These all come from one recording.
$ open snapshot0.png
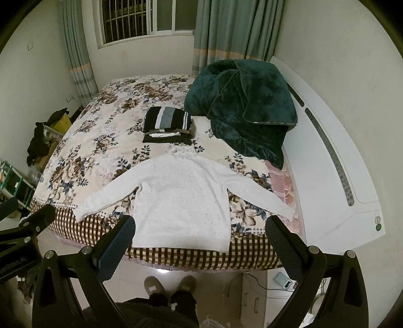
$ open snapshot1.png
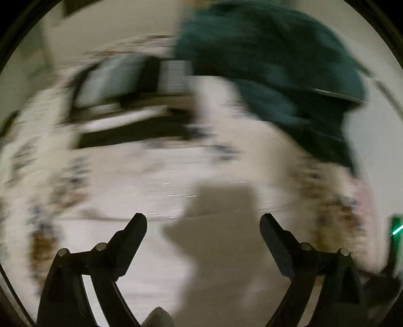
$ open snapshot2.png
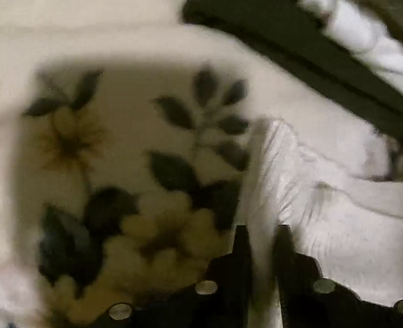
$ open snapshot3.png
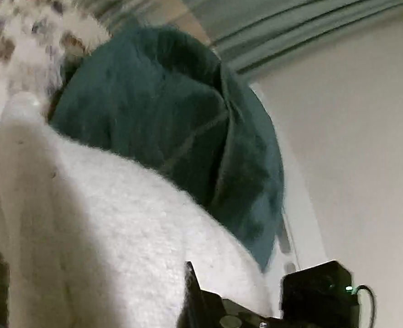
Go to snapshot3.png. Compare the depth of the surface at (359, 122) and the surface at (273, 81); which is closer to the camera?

the surface at (359, 122)

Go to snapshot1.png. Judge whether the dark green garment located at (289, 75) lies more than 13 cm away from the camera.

yes

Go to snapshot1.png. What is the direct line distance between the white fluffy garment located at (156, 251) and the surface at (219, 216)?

9.3 cm

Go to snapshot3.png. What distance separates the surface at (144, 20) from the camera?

105.3 cm

